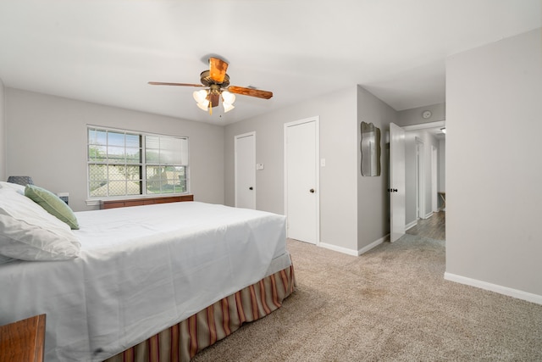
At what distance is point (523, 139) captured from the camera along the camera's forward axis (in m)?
2.07

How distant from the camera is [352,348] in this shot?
4.94ft

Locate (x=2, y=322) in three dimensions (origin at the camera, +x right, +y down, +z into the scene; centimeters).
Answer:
(-106, 56, 90)

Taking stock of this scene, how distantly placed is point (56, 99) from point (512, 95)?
223 inches

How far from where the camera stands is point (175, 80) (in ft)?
9.61

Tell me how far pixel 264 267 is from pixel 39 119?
3.95m

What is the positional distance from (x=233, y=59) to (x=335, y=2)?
1.17 meters

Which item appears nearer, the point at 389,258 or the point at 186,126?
the point at 389,258

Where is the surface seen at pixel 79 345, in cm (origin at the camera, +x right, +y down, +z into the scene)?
(-90, 77, 106)

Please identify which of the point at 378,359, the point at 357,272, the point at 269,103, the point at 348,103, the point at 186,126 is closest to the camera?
the point at 378,359

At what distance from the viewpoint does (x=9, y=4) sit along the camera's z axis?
1.67m

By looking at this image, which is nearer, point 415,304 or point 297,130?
point 415,304

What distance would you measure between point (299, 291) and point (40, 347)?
193 cm

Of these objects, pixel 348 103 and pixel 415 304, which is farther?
pixel 348 103

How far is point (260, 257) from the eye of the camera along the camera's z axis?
1.91 metres

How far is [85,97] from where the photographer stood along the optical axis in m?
3.48

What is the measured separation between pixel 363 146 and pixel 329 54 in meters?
1.48

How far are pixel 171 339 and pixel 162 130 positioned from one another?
4050 mm

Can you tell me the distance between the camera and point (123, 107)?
3992 millimetres

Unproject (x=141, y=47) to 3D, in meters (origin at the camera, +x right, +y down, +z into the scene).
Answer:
(-1.27, -1.30, 2.22)

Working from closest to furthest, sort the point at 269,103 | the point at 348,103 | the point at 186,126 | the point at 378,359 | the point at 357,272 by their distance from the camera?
1. the point at 378,359
2. the point at 357,272
3. the point at 348,103
4. the point at 269,103
5. the point at 186,126

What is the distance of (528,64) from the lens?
6.70ft

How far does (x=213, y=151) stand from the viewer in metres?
5.33
